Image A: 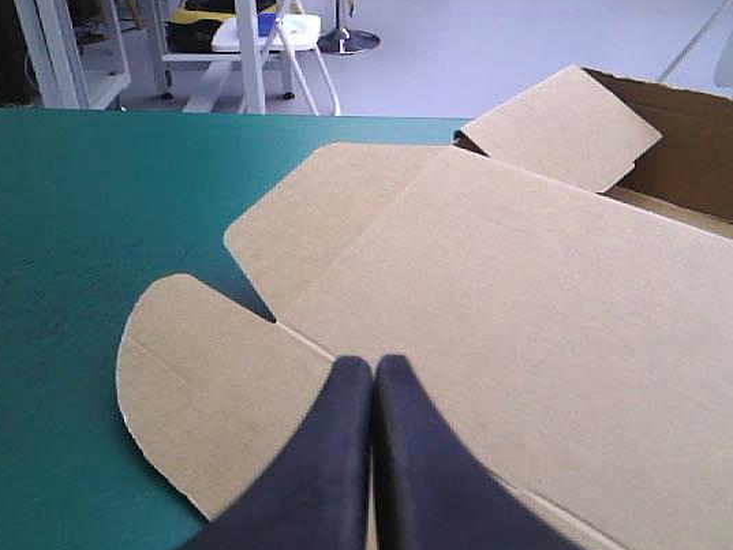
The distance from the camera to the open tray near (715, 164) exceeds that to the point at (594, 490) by 0.222 m.
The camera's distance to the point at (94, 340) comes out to 0.454 m.
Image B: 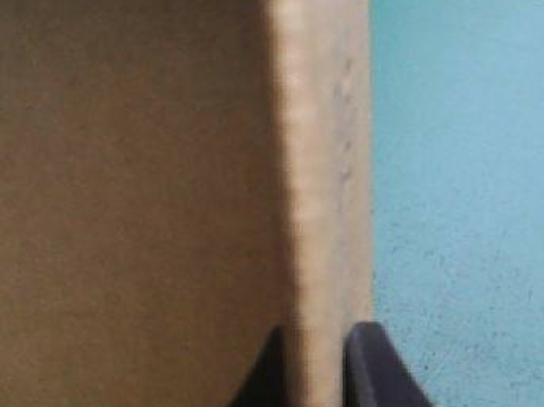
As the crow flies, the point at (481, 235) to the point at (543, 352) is 0.084 m.
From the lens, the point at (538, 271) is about 0.500 m away.
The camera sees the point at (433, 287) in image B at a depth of 0.500 m.
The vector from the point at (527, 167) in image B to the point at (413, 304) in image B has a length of 0.131 m.
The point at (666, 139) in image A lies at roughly 0.555 m from the camera.
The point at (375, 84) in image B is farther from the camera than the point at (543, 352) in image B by 0.095 m.
